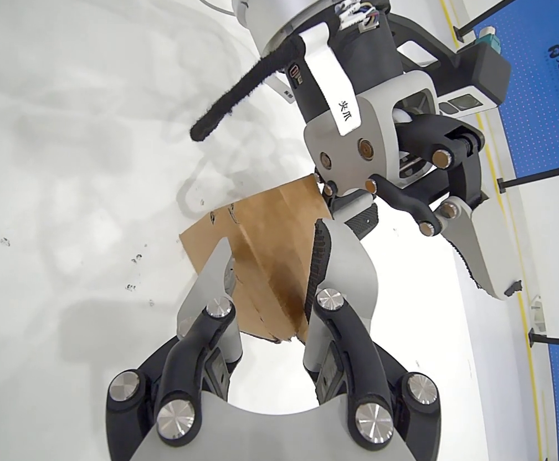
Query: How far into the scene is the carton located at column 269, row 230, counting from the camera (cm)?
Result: around 15 cm
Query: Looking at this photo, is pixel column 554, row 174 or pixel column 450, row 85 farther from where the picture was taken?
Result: pixel column 554, row 174
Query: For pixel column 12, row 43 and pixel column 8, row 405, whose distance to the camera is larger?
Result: pixel column 12, row 43
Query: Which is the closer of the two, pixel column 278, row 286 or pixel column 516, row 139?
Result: pixel column 278, row 286
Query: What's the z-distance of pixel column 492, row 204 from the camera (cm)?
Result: around 11 cm
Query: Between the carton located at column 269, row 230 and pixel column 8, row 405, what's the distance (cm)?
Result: around 18 cm
